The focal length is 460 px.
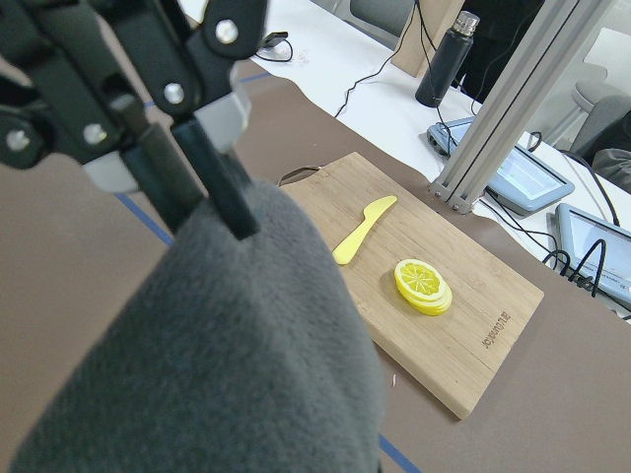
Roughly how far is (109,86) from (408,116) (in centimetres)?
105.3

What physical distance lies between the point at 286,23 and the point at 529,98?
3.054 feet

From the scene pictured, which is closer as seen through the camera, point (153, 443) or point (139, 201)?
point (153, 443)

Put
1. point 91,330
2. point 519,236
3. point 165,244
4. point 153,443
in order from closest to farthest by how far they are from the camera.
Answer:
point 153,443 → point 91,330 → point 165,244 → point 519,236

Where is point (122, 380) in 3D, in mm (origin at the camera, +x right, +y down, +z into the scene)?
(-42, 32, 98)

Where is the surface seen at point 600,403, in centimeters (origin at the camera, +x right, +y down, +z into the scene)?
(31.4, 18.6, 50.2)

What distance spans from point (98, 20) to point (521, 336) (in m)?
0.545

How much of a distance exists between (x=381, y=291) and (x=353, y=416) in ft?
1.245

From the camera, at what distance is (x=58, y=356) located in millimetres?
368

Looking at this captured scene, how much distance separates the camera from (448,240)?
0.600 metres

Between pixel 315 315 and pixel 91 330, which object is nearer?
pixel 315 315

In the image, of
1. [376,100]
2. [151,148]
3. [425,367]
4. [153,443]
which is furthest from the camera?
[376,100]

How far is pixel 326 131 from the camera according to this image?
73.6 centimetres

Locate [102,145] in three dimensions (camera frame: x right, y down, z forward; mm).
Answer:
(-59, -25, 125)

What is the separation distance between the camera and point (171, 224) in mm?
136

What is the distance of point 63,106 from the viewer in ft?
0.389

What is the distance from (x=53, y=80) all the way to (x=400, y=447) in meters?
0.388

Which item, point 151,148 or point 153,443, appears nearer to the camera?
point 153,443

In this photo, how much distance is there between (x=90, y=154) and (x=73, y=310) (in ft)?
1.062

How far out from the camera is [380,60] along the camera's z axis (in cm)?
131.0

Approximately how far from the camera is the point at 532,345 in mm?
534

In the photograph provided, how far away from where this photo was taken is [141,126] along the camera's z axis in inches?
5.13

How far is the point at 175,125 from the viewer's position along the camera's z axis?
0.405 ft
